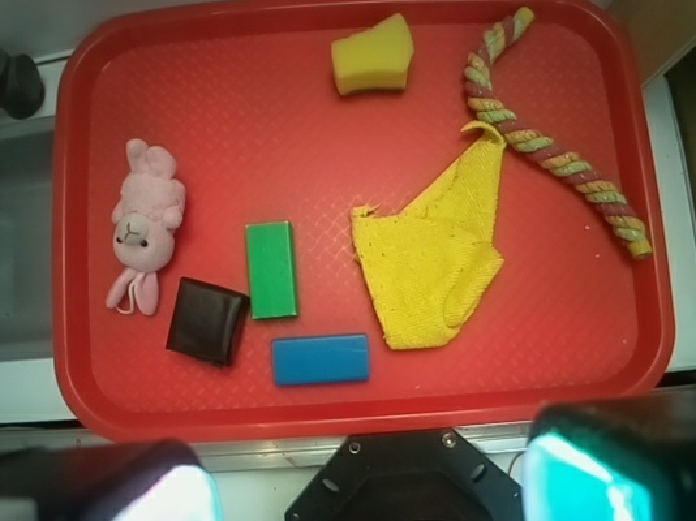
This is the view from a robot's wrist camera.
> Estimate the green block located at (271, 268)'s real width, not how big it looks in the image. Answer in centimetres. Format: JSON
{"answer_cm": 3.3}
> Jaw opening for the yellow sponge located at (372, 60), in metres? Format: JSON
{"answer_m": 0.057}
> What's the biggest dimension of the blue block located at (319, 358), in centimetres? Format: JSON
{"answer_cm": 6.4}
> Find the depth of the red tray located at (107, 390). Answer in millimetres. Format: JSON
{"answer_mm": 296}
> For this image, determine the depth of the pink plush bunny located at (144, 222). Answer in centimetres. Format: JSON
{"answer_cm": 27.9}
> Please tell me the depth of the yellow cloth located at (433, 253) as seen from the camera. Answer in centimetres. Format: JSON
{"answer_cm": 29.5}
